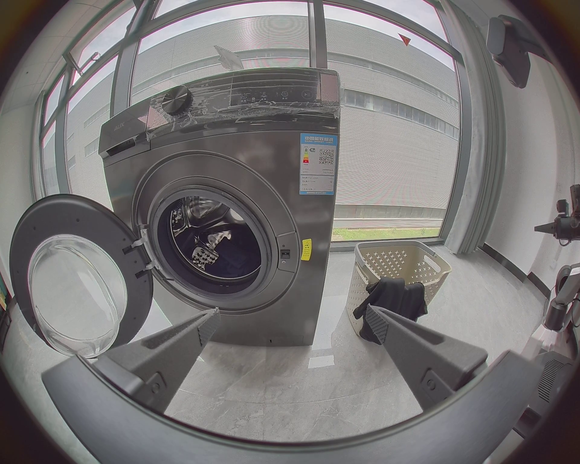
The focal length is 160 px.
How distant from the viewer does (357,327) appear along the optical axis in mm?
570

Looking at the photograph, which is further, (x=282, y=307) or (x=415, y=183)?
(x=415, y=183)

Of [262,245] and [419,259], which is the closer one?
[262,245]

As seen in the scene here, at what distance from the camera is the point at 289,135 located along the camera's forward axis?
0.24 metres

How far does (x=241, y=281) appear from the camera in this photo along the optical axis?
1.490 ft

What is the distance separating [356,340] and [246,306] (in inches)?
19.57

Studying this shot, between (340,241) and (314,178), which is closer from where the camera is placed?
(314,178)

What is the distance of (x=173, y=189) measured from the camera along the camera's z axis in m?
0.28

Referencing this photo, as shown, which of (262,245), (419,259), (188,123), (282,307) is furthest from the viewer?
(419,259)

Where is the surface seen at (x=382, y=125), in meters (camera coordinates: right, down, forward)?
(0.668, -0.767, 0.885)

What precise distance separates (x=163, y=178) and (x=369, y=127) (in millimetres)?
1214

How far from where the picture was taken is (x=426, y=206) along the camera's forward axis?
1.17m

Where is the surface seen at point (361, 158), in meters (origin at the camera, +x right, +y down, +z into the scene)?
(0.509, -0.519, 0.990)

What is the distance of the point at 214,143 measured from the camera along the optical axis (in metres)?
0.24

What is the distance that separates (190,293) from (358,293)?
59.8cm

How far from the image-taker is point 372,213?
1.18m

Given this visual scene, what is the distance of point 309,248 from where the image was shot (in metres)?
0.34

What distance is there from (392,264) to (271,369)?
2.320 feet

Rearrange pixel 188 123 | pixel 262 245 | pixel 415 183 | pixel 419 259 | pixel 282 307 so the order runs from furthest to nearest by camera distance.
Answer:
pixel 415 183 > pixel 419 259 > pixel 282 307 > pixel 262 245 > pixel 188 123

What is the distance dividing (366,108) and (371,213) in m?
0.80

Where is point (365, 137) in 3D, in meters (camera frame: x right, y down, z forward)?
(0.531, -0.660, 0.927)

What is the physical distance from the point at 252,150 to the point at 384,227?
52.69 inches

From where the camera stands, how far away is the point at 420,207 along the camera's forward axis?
1176 mm
